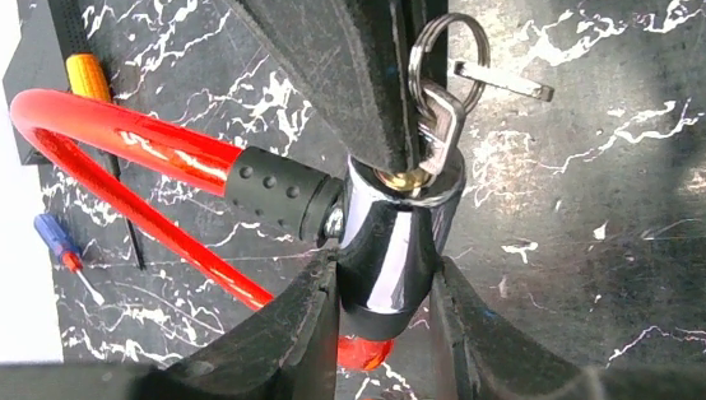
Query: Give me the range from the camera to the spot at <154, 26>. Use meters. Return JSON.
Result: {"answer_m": 0.420}
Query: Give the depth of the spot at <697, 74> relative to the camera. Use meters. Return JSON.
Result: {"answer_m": 0.174}
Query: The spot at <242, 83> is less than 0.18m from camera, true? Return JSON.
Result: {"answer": false}
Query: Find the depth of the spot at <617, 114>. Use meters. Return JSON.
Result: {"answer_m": 0.194}
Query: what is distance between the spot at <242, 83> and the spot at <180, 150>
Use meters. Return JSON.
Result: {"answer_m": 0.223}
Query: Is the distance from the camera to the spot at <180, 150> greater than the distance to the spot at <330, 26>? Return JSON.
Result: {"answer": true}
